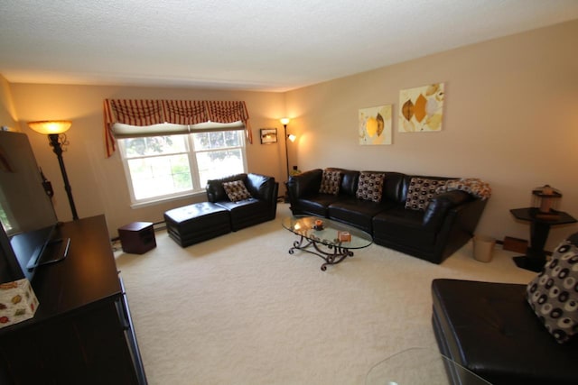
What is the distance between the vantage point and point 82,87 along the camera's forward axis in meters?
3.48

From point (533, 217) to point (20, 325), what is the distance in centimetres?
388

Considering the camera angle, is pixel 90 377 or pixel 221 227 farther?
pixel 221 227

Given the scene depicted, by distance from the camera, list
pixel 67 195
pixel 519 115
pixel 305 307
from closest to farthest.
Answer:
pixel 305 307
pixel 519 115
pixel 67 195

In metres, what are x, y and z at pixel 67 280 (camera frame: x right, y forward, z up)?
(-1.30, 1.43, -0.52)

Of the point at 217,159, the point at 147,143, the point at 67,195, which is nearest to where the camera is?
the point at 67,195

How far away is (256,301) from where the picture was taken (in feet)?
7.69

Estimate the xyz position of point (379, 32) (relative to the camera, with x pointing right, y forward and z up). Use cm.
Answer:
(83, 224, 147)

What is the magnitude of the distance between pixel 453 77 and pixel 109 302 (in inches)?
159

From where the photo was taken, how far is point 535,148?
8.79 feet

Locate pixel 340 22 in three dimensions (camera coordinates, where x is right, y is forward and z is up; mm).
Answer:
(415, 1994, 1382)

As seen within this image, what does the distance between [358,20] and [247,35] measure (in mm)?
929

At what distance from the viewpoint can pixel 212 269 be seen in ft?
9.70

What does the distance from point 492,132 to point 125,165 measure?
5183 millimetres

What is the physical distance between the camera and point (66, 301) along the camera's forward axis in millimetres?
1226

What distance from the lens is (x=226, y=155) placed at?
16.6ft

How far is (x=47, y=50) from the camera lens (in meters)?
2.15

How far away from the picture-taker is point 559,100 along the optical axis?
2.49 m

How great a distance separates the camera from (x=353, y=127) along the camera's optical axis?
4.36m

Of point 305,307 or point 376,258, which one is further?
point 376,258

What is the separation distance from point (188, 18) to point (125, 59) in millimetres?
1236

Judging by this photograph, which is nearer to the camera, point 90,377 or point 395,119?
point 90,377

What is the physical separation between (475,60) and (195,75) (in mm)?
3547
